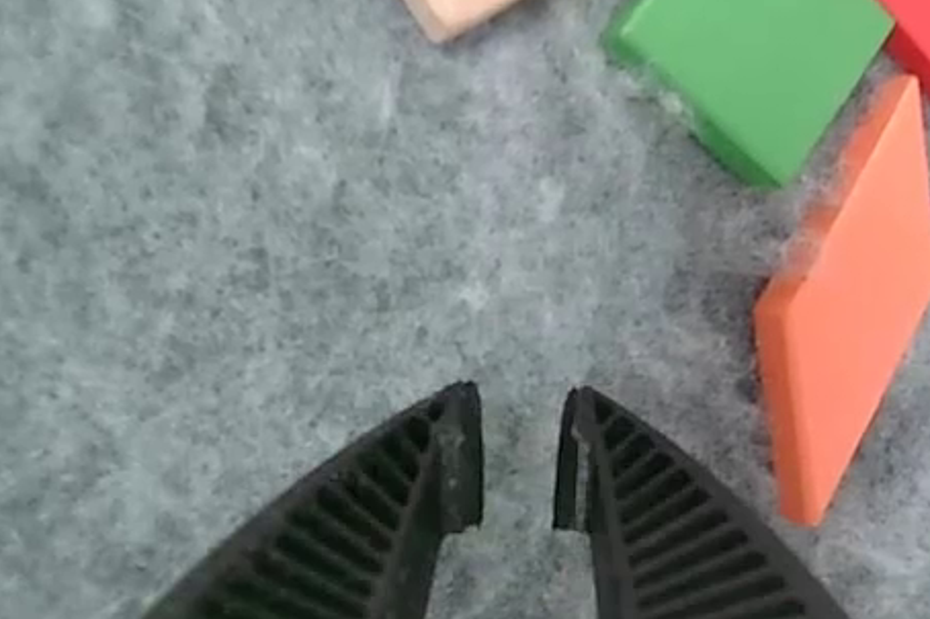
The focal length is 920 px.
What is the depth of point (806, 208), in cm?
14.6
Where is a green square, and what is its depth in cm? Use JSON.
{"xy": [758, 23], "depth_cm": 13.3}
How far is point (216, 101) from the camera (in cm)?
11.6
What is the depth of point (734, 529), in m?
0.097
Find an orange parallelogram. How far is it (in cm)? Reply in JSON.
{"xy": [847, 292], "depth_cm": 14.1}
